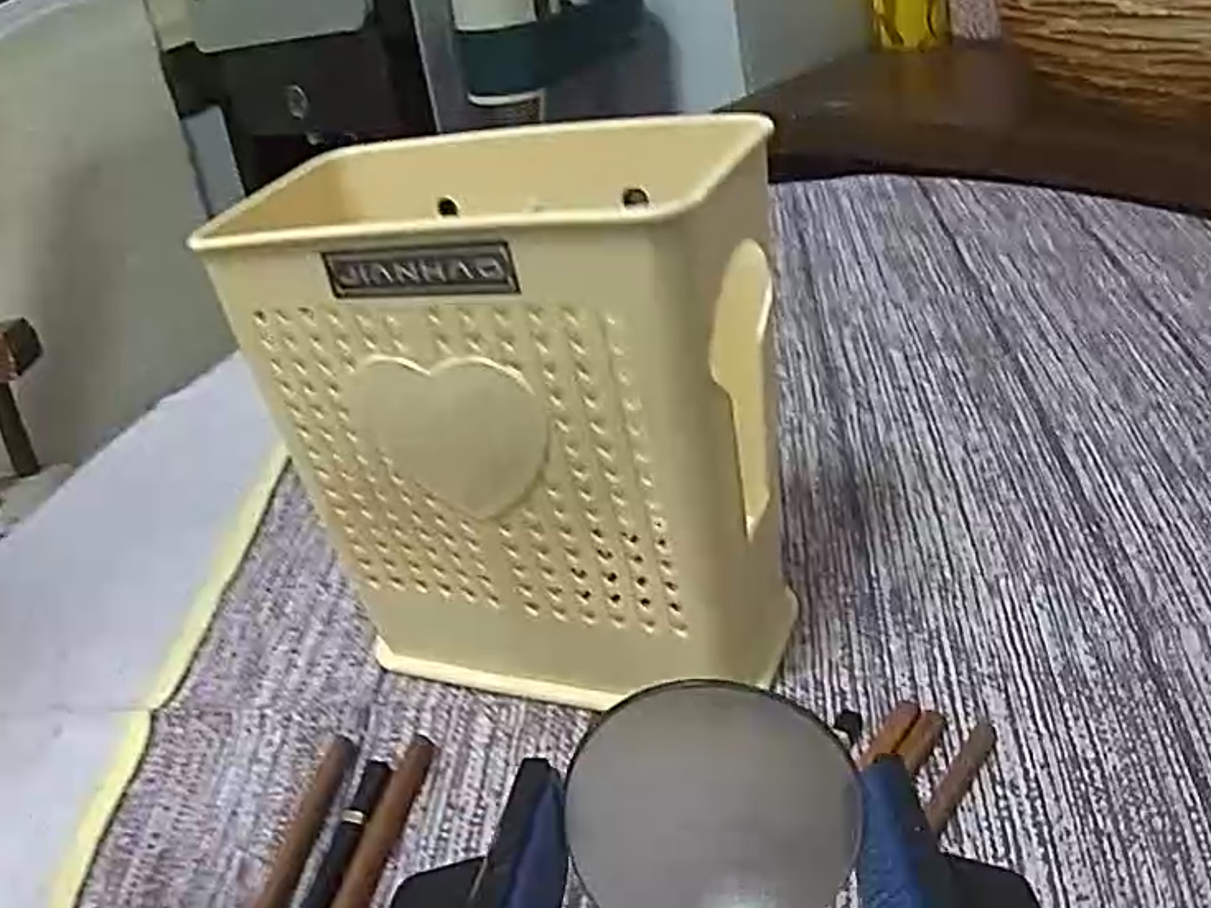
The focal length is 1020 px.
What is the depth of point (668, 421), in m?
0.222
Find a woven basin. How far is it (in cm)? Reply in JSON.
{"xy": [1160, 22], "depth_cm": 61.8}
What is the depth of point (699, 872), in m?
0.115
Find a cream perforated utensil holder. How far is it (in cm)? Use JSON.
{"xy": [509, 350], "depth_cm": 22.2}
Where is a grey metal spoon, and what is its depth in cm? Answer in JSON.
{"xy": [710, 803], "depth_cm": 11.8}
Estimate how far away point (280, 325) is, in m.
0.241
